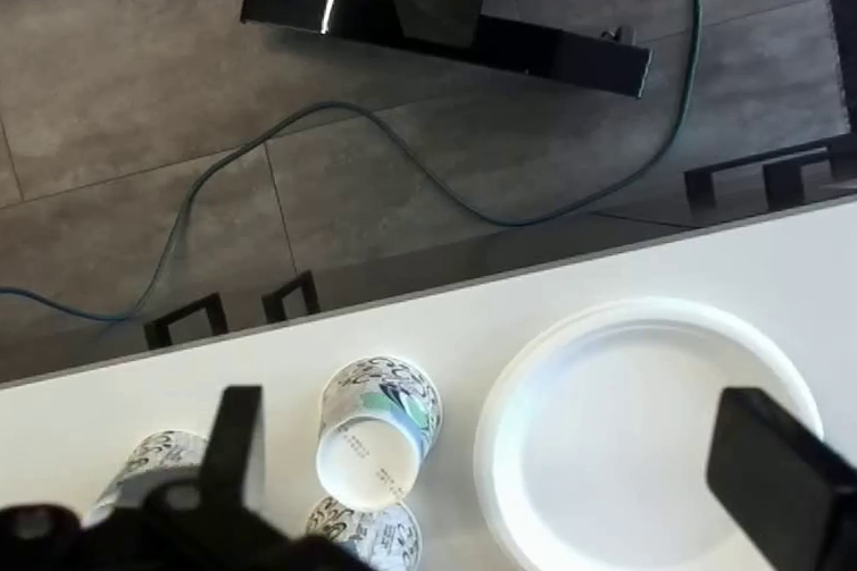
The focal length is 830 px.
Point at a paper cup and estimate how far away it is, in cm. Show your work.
Pixel: (376, 535)
Endpoints: (322, 500), (419, 555)
Apparent size = √((419 - 322)² + (555 - 500)²) = 112 px
True size ≈ 8.0 cm
Depth = focal length × true size / apparent size = 830 × 8.0 / 112 = 59.3 cm
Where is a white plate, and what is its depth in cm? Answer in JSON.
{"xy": [609, 521], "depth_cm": 58.6}
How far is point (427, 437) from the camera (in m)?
0.539
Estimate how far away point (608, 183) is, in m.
1.353
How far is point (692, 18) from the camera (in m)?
1.293
